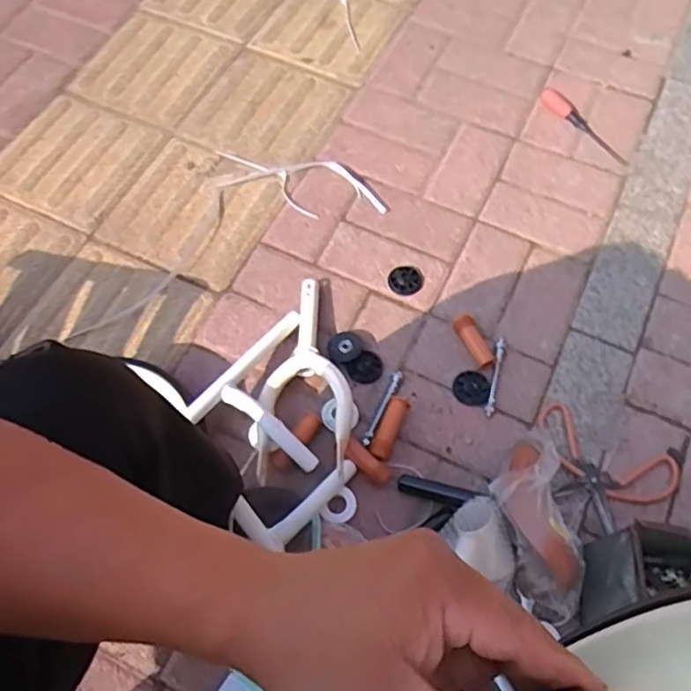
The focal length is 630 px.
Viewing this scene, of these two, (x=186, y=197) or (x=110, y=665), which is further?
(x=186, y=197)

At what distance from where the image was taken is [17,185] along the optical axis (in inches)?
39.71

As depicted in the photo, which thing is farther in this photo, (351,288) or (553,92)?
(553,92)

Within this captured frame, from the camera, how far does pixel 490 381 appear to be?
2.918ft

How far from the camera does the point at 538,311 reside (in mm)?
943

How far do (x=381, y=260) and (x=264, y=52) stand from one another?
0.471m

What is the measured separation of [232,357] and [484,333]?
366mm

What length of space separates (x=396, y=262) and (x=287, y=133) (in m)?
0.304

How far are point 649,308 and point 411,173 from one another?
429 millimetres

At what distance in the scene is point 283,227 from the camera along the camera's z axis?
3.269 feet

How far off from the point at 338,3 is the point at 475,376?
780 mm

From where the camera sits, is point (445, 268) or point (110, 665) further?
point (445, 268)

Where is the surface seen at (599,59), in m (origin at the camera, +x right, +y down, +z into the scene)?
(0.466, -0.524, 1.151)

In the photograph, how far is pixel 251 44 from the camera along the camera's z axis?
3.750 ft

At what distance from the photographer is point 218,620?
25.1cm

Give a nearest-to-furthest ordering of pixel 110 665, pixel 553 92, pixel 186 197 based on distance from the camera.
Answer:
1. pixel 110 665
2. pixel 186 197
3. pixel 553 92

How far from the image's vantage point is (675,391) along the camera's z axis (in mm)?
898

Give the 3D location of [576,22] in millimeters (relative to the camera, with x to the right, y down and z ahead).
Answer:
(442, -618, 1202)

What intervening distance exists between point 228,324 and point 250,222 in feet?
0.598

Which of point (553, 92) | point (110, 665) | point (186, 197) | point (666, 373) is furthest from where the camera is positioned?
point (553, 92)

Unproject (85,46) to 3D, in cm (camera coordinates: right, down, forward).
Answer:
(-47.0, -54.1, 113.7)

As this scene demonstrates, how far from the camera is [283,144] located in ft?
3.483

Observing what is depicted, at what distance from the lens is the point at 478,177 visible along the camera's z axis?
1048 mm
